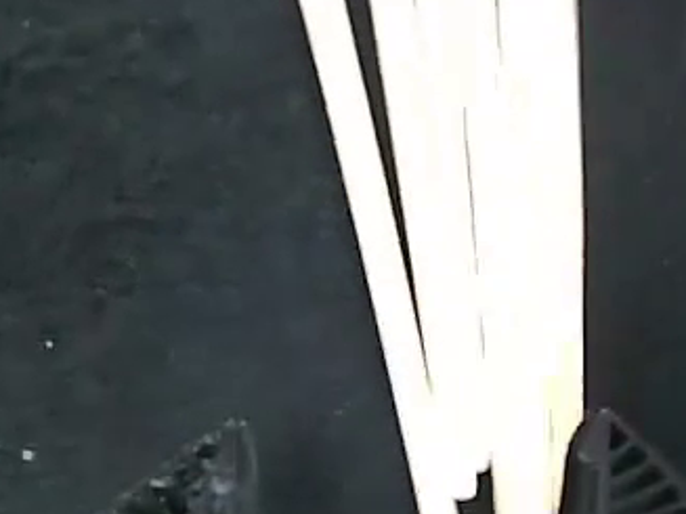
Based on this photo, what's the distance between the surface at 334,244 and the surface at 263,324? 16 millimeters
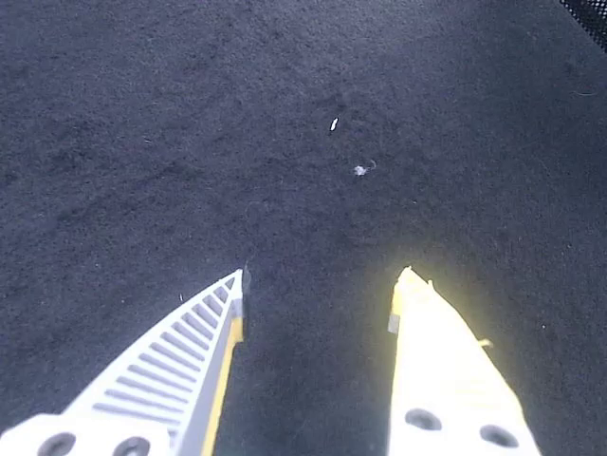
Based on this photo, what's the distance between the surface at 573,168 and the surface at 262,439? 255 millimeters
